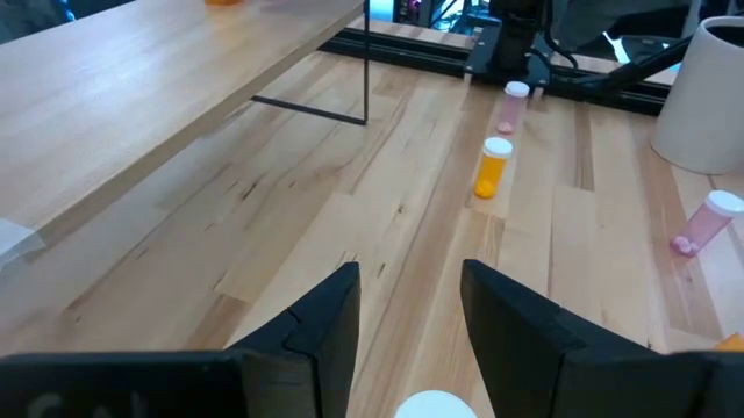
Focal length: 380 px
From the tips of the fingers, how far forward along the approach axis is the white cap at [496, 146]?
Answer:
266 millimetres.
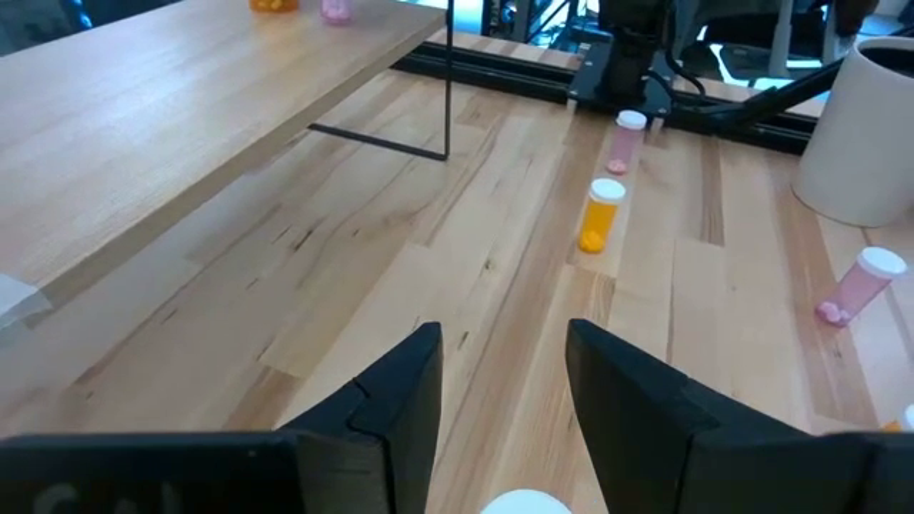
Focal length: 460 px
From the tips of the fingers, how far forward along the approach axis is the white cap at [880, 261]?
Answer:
208 millimetres.
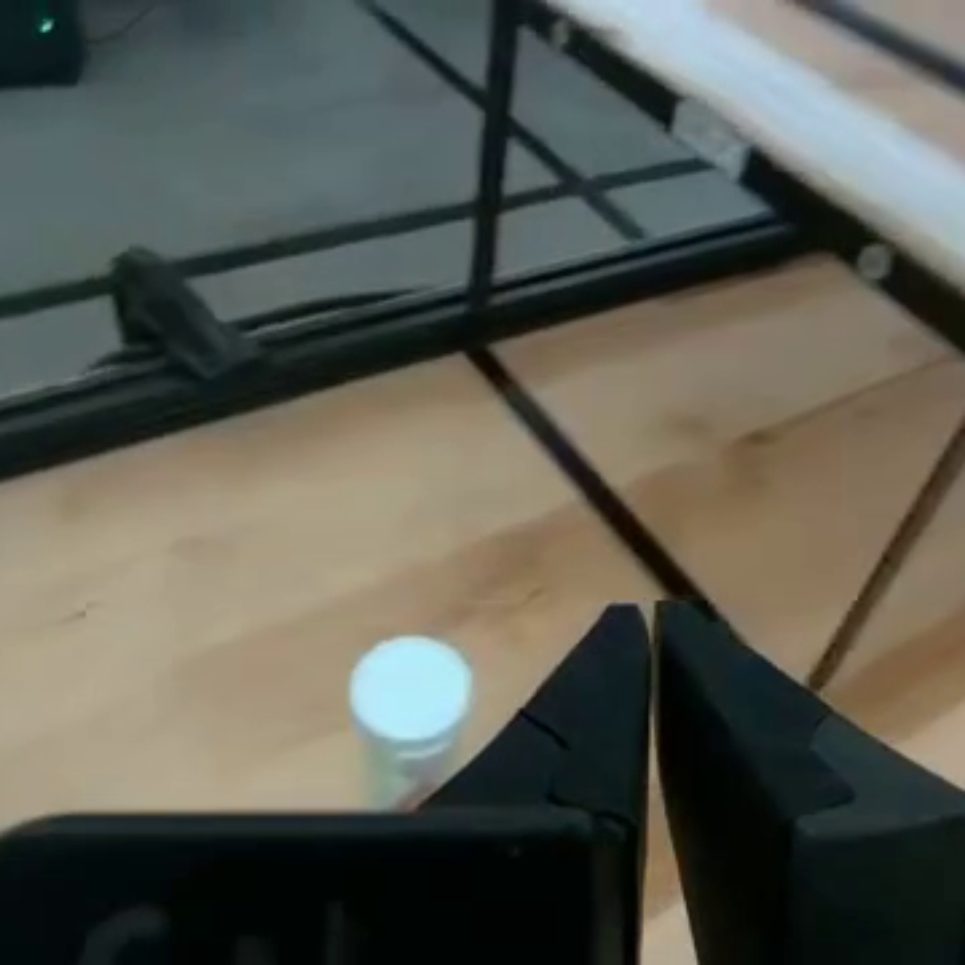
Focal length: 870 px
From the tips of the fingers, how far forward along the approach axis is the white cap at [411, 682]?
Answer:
66 millimetres.
